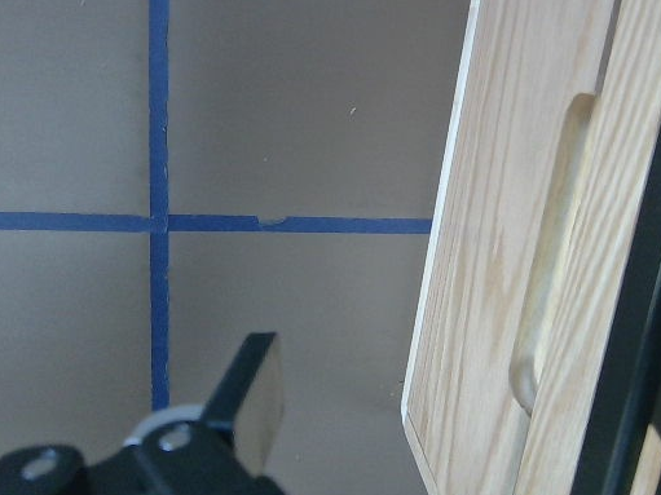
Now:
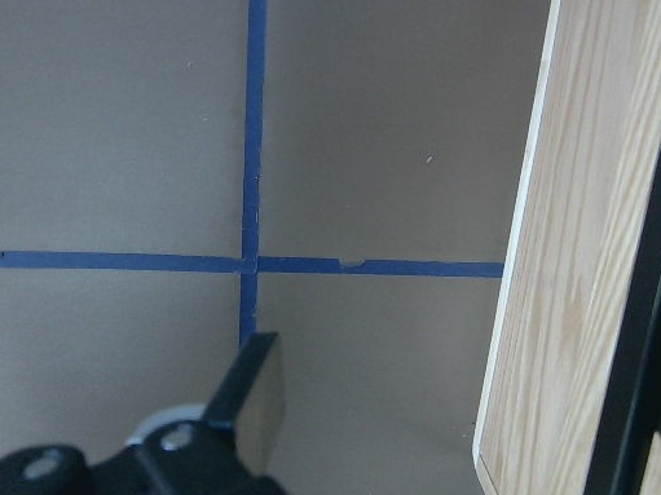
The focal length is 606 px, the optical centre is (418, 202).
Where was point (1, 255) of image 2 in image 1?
out of view
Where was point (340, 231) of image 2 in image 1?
[258, 187]
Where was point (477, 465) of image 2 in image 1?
[405, 424]
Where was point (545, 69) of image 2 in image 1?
[473, 15]
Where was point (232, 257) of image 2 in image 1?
[139, 216]
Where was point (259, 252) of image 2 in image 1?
[169, 210]
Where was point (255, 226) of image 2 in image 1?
[164, 182]
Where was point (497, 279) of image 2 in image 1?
[425, 236]
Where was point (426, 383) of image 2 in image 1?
[352, 342]
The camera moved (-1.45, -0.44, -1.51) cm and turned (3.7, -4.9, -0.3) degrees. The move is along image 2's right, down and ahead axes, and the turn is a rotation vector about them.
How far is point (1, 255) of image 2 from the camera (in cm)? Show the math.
Match in image 1: out of view, so can't triangulate
Depth by eye ≈ 34.4 cm
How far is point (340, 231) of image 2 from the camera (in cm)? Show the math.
Match in image 1: (258, 187)
Lens distortion: small
Without the rotation = (258, 187) rotated by (-3.7, 4.9, 0.3) degrees = (312, 225)
Parallax in x = 312 - 340 = -28 px
Pixels from centre = 312 - 418 = -106 px
Depth = (focal length * move right - pixels from centre * move ahead) / parallax = (606 * (-1.45) - (-106) * (-1.51)) / (-28) = (-878.7 - 160.06) / (-28) = -1038.76 / (-28) = 37.1 cm
